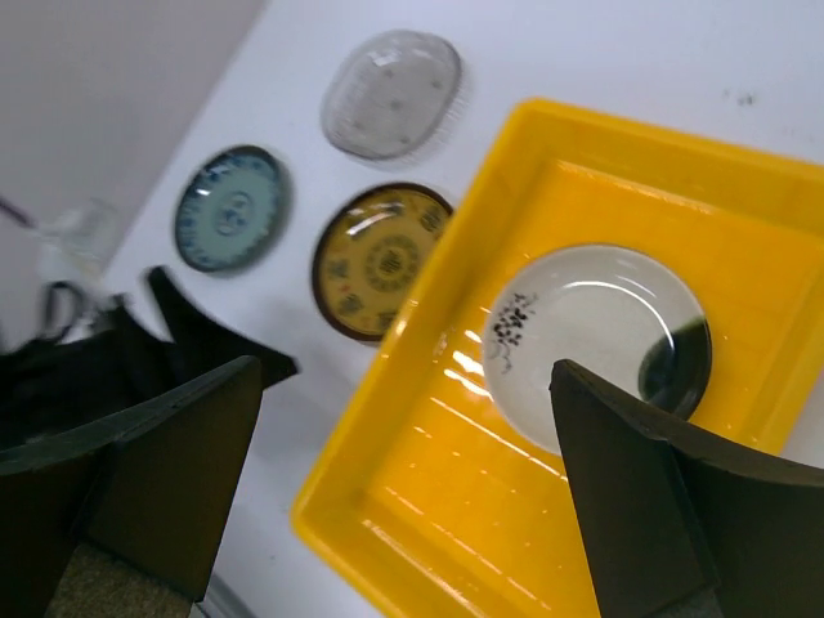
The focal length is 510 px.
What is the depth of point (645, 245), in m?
0.379
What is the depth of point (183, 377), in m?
0.309
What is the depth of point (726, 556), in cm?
6.3
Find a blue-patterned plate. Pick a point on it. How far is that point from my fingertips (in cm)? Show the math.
Where the fingertips would meet: at (403, 370), depth: about 14.9 cm
Blue-patterned plate: at (229, 215), depth: about 55.9 cm
Forward = object depth - fingertip depth = 55.9 - 14.9 = 41.0 cm
Right of the fingertips: about -20.9 cm
Down from the fingertips: about -11.9 cm
Total distance = sqrt(forward^2 + right^2 + down^2) = sqrt(41.0^2 + (-20.9)^2 + (-11.9)^2) = 47.5 cm
